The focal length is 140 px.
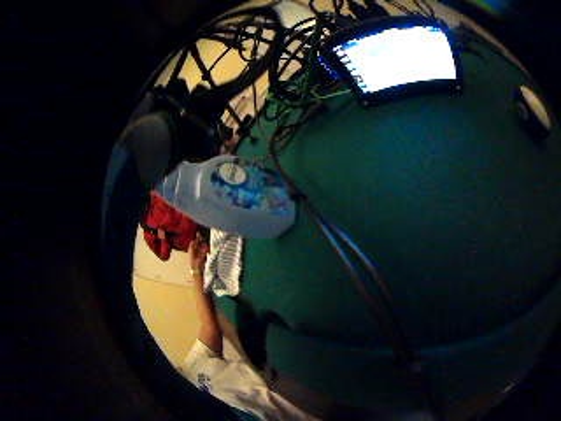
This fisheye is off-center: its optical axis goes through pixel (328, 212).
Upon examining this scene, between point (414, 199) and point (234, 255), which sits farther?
point (234, 255)

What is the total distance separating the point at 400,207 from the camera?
109 mm

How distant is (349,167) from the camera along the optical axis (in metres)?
0.15

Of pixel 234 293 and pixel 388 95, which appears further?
pixel 234 293

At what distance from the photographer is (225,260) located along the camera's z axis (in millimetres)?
267

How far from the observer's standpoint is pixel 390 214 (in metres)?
0.11

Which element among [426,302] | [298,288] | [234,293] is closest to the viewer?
[426,302]

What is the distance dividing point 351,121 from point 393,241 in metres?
0.15

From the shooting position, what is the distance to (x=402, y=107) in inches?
4.83

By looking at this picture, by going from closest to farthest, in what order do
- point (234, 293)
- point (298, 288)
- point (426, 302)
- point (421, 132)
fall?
point (426, 302) < point (421, 132) < point (298, 288) < point (234, 293)

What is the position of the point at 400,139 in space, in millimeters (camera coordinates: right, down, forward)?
(71, -73, 120)

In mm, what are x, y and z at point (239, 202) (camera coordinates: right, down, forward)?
(-86, -9, 120)

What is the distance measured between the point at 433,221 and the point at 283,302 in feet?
0.65

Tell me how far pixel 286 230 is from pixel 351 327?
0.14 meters

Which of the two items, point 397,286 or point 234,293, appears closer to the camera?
point 397,286

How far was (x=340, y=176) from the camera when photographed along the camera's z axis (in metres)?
0.15

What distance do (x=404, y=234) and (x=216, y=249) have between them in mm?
395

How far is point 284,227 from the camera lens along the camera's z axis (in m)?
0.17

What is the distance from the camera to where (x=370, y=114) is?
0.483ft

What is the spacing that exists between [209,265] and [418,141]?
0.49 metres

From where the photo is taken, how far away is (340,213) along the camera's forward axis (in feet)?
0.47

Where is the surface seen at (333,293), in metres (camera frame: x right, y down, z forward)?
(0.005, 0.080, 0.127)

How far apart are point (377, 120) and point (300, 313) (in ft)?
0.81
